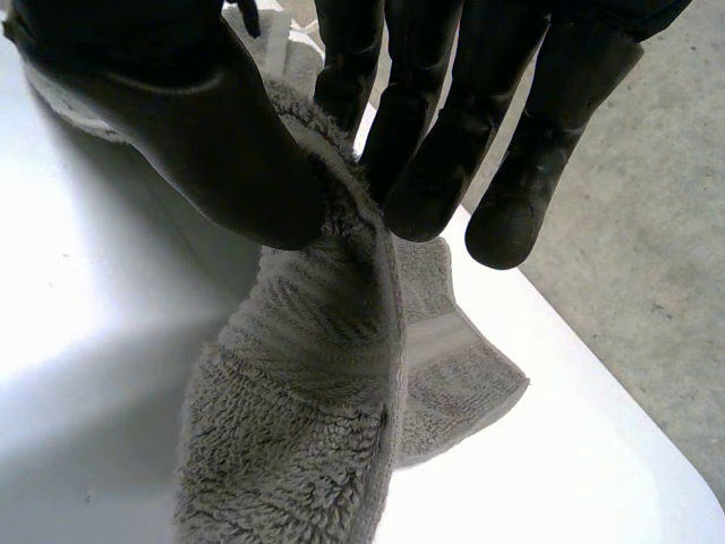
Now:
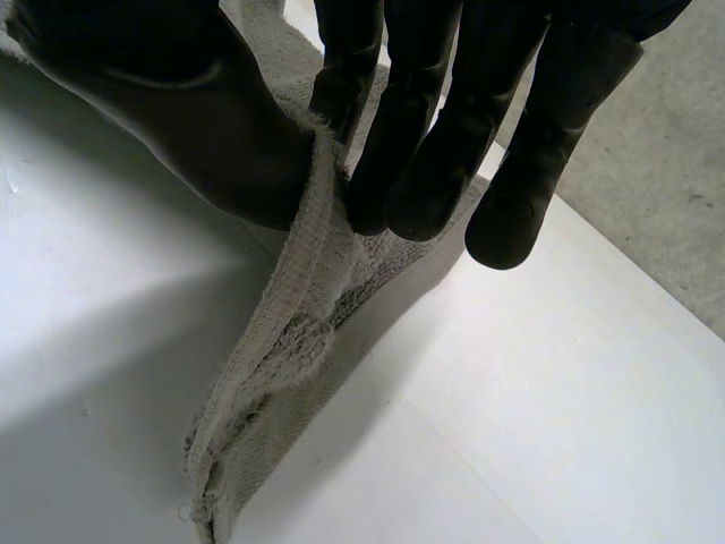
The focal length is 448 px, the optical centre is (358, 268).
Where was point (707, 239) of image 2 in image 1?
[666, 348]
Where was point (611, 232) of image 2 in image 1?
[580, 328]
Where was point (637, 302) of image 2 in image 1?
[595, 402]
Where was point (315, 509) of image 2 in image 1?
out of view
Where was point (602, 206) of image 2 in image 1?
[573, 303]
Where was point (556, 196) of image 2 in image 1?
[533, 287]
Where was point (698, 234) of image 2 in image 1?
[658, 341]
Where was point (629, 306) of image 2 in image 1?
[586, 407]
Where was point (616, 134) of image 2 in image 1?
[592, 239]
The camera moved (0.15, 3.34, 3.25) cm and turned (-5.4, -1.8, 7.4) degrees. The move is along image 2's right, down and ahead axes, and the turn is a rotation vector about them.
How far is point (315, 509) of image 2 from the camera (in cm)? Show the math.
Match in image 1: out of view, so can't triangulate
Depth ≈ 14.7 cm
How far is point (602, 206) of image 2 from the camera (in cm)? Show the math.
Match in image 1: (573, 303)
Lens distortion: small
Corrected for the turn = (573, 303) rotated by (5.4, 1.8, -7.4) degrees = (591, 232)
Shift in y = 232 - 206 = 26 px
Pixels from centre = 232 - 268 = -36 px
Depth = (focal length * move down - pixels from centre * move ahead) / shift = (448 * 3.34 - (-36) * 3.25) / 26 = (1496.32 - (-117)) / 26 = 1613.32 / 26 = 62.1 cm
